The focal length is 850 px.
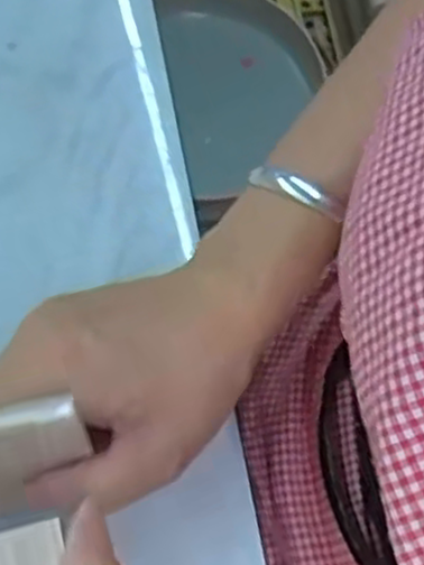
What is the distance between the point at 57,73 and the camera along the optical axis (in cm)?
45.5

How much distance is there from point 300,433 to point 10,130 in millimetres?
212

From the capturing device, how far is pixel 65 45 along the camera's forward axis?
46.1 cm

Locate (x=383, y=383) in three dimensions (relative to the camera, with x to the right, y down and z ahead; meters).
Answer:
(0.047, 0.027, 0.235)

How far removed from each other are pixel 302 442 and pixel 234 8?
0.618 meters

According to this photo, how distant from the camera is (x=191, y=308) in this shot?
0.332 m

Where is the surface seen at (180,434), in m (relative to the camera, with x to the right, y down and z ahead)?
(-0.012, 0.056, 0.325)

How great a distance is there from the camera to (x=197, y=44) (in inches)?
34.73

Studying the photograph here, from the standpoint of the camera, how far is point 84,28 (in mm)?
468

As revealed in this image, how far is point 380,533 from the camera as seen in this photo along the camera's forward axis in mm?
362

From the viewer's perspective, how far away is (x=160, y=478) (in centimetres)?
32.8

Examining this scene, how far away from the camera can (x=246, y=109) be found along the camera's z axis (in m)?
0.880

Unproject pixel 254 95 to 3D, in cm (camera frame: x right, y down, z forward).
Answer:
(4.5, -19.9, 89.1)

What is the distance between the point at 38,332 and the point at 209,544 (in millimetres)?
131

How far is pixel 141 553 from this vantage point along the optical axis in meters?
0.386

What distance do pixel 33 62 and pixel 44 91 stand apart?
0.78 inches
